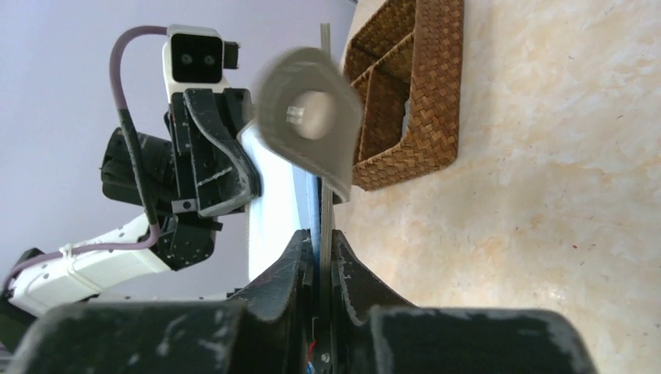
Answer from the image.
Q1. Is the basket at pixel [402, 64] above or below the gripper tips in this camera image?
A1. above

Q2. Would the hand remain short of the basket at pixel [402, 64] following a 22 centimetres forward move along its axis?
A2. yes

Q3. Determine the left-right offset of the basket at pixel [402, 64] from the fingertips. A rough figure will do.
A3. right by 10 centimetres

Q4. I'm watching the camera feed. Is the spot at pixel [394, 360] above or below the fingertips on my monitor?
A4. below

